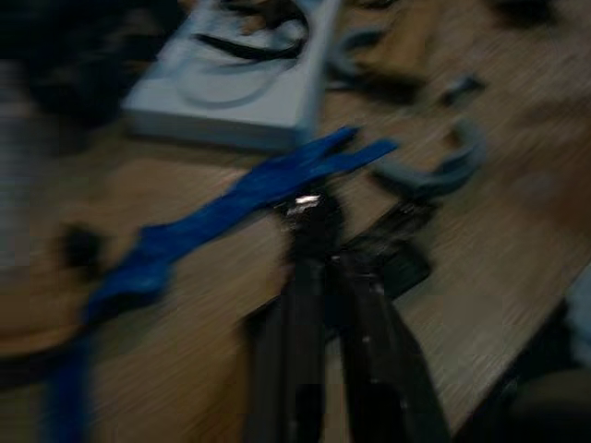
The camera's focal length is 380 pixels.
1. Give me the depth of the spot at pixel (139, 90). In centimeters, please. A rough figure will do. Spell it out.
twenty-two centimetres
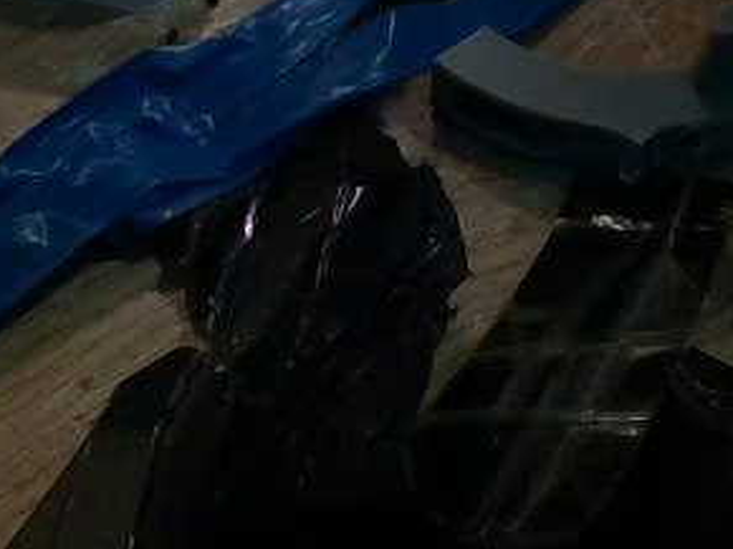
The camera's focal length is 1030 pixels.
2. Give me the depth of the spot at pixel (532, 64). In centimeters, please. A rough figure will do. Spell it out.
fourteen centimetres
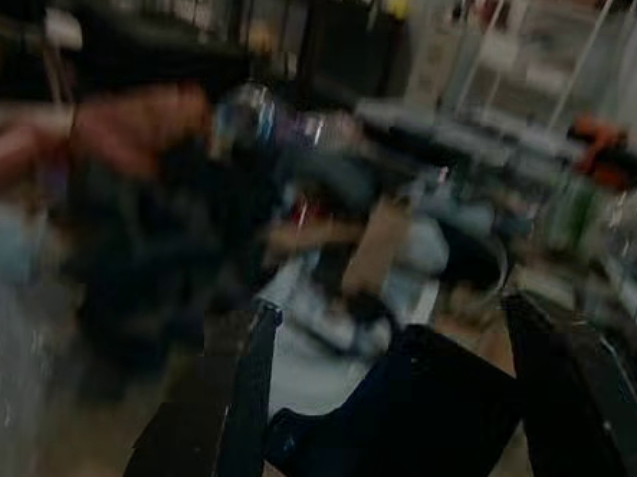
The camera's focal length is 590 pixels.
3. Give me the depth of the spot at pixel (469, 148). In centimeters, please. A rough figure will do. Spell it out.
sixty-two centimetres
